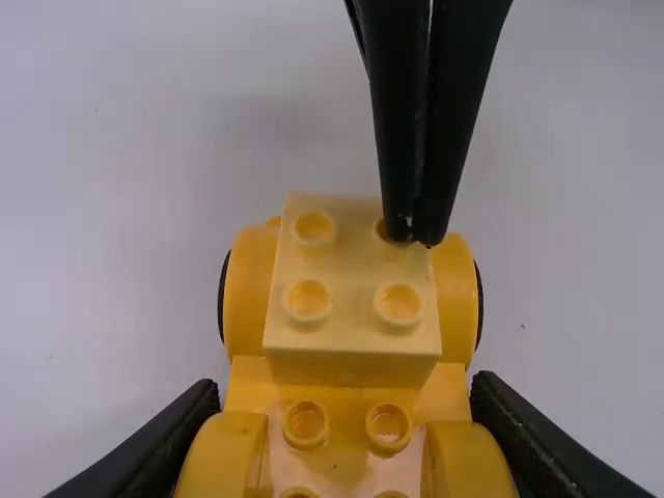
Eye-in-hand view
Exercise: find the lateral displacement from the fingertips to the half-built yellow taxi at pixel x=249, y=302. Measure in centimetres.

left 1.9 cm

How much higher or lower than the tool line is the half-built yellow taxi at pixel x=249, y=302, as seen by the wrist camera, in centimetres?

up 2.6 cm

Is the pale yellow block at pixel x=353, y=348 within a radius of 1.7 cm around the gripper fingertips?

no

